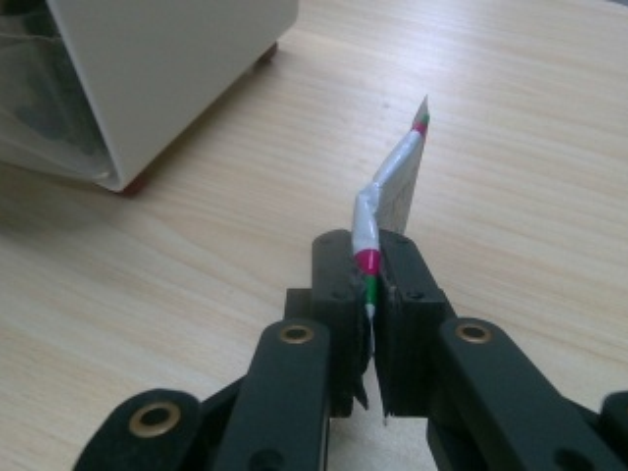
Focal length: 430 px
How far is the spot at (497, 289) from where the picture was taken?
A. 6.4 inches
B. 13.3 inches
A
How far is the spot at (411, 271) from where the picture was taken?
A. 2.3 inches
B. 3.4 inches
B
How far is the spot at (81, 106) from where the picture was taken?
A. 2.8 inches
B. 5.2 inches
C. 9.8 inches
B
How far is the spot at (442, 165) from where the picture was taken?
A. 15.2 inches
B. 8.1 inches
B
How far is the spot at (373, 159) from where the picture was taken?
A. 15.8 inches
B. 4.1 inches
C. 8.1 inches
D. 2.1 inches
C
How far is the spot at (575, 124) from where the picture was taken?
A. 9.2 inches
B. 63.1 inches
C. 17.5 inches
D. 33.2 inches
A
